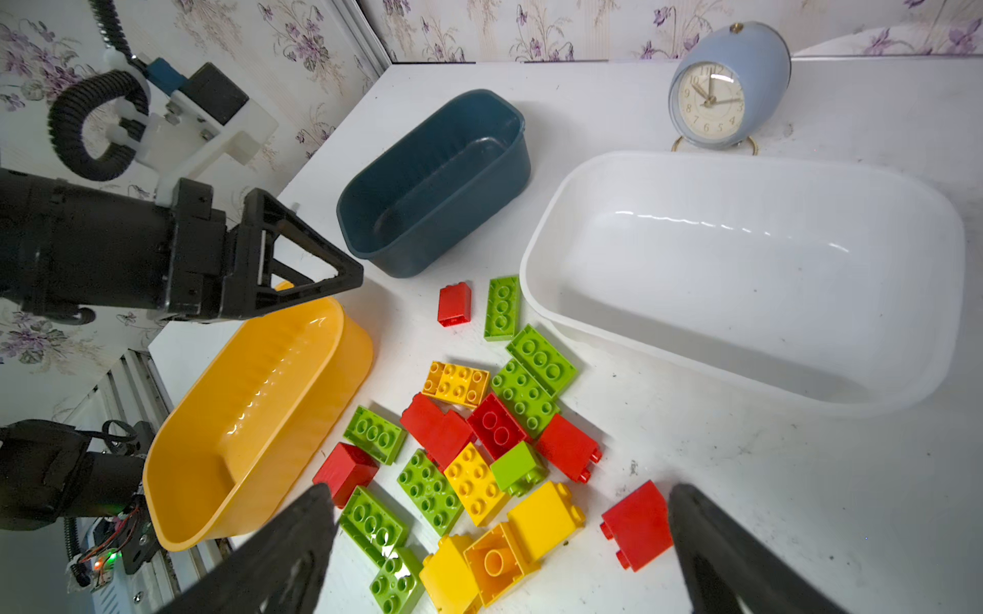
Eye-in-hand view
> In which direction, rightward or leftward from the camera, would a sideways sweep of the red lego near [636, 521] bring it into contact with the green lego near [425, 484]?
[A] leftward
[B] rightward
A
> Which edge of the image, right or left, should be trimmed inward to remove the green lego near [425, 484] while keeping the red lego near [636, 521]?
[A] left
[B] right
A
